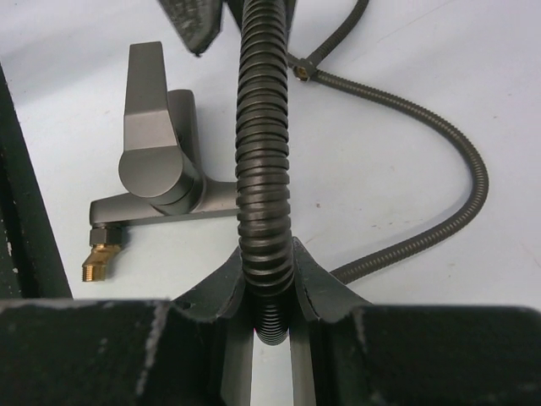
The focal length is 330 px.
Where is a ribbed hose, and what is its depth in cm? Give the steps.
Pixel: (262, 97)
Opposite edges: (236, 173), (286, 171)
Apparent size = sqrt((286 - 236)**2 + (173 - 171)**2) = 50 px
Real size ~ 1.3 cm
Depth = focal length * real size / apparent size = 330 * 1.3 / 50 = 8.6 cm
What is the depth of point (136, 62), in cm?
25.9
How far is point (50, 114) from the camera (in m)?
0.39
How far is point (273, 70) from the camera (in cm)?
8.6
